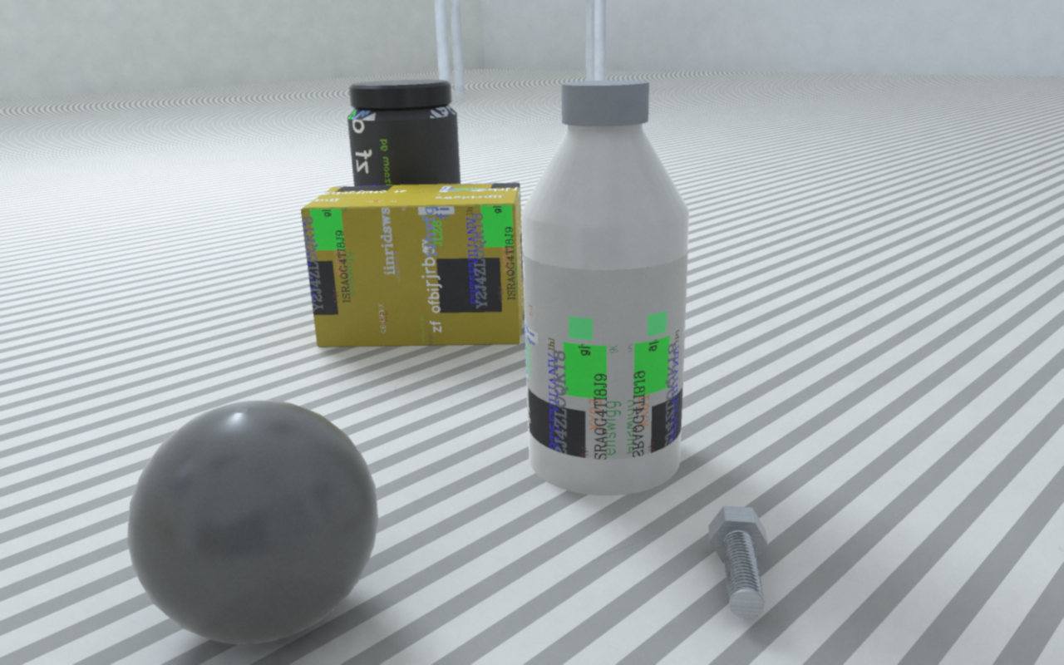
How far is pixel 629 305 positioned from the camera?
11.13 inches

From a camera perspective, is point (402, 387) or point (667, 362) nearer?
point (667, 362)

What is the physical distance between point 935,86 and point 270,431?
236.3 centimetres

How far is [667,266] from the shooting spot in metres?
0.285

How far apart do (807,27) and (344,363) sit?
9.588 ft

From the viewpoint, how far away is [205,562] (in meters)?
0.204

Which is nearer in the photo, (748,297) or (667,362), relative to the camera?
(667,362)

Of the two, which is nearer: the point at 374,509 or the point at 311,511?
the point at 311,511

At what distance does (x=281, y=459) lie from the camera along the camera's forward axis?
21.3cm

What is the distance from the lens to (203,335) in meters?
0.487

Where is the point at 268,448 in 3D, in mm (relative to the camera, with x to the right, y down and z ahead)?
(-68, 30, 214)

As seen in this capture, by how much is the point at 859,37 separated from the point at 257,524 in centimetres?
304.3

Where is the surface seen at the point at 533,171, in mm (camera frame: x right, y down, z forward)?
(2, -198, 1029)

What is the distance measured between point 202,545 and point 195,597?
14 mm

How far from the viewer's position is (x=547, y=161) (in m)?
1.106

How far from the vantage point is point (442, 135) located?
518 mm

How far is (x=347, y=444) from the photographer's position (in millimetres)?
234
